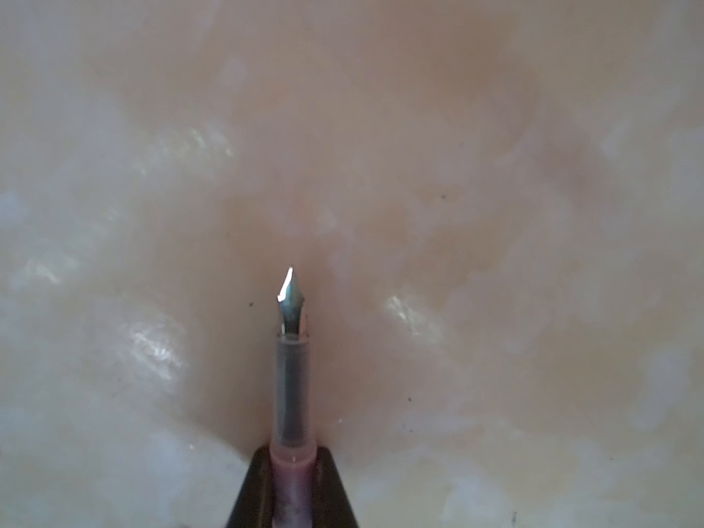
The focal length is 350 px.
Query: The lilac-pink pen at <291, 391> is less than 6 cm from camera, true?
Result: No
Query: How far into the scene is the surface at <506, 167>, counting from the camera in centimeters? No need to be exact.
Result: Approximately 9 cm
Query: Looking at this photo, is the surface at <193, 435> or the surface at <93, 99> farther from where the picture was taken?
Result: The surface at <193, 435>
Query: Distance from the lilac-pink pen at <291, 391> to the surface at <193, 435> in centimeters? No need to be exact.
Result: Approximately 3 cm
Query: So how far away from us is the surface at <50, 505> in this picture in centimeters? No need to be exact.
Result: Approximately 8 cm
